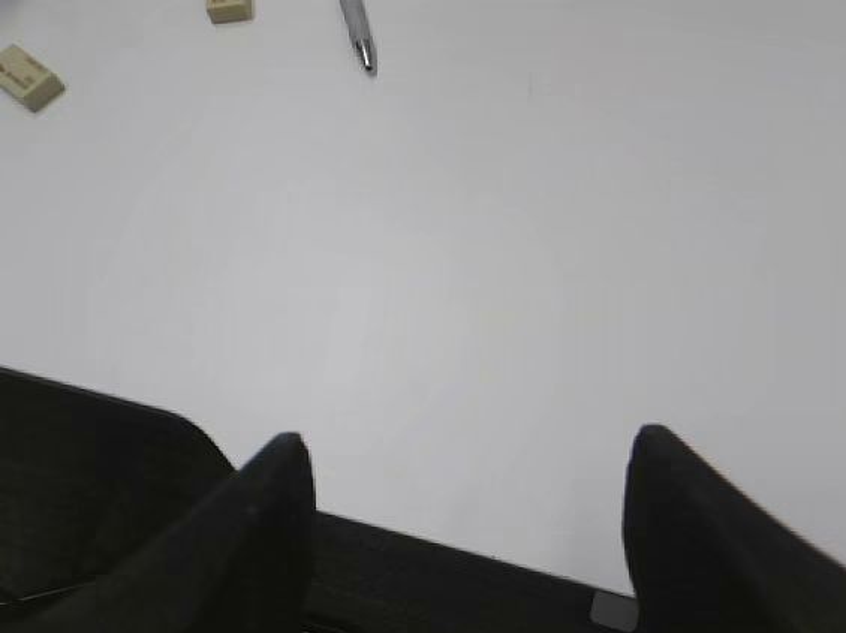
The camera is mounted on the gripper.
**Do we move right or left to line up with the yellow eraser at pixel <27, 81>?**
Left.

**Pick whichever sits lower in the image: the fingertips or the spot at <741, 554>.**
The spot at <741, 554>.

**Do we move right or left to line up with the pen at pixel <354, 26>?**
Left.

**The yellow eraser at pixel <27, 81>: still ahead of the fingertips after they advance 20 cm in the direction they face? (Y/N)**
Y.

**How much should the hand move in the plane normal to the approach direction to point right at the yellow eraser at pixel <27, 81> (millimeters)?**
218 mm left, 34 mm up.

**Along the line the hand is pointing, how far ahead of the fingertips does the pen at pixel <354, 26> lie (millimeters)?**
About 323 mm.

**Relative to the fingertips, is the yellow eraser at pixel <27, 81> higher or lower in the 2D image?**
Higher.

